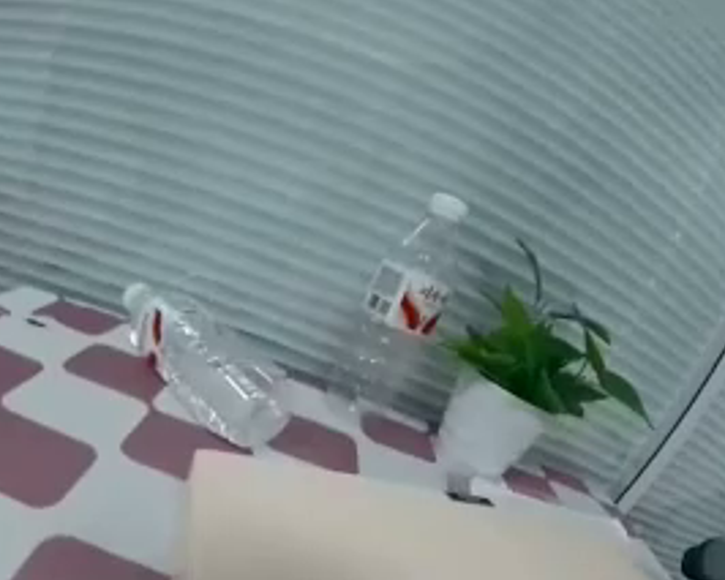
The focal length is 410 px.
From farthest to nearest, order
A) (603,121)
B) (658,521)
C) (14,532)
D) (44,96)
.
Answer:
(658,521)
(603,121)
(44,96)
(14,532)

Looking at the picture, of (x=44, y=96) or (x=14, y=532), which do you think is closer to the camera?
(x=14, y=532)

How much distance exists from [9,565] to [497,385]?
374 millimetres

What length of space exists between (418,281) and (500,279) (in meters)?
0.143

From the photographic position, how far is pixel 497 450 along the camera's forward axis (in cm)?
37.3

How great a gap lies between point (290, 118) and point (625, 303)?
43.1 cm

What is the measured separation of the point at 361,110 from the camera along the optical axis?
1.349 ft

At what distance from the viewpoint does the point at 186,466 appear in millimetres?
228

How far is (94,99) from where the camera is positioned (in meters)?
0.372

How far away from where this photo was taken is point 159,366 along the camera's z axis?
1.029ft

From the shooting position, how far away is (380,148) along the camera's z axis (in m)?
0.421

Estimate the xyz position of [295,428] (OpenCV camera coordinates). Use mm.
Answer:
(-55, 117, 332)

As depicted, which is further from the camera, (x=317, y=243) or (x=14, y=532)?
(x=317, y=243)

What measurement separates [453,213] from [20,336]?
39.2 cm

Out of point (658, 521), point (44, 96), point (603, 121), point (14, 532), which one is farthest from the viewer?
point (658, 521)

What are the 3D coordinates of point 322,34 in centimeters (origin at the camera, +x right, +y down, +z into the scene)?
(-3.0, -25.1, 39.2)

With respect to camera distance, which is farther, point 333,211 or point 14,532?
point 333,211

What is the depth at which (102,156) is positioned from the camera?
0.385 metres

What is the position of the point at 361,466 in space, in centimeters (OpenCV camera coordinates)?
(0.2, 14.4, 31.7)

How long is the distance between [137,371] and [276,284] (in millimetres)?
175

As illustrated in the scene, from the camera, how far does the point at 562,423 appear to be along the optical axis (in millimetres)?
510

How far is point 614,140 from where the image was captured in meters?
0.442

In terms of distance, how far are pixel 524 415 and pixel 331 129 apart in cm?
32.4
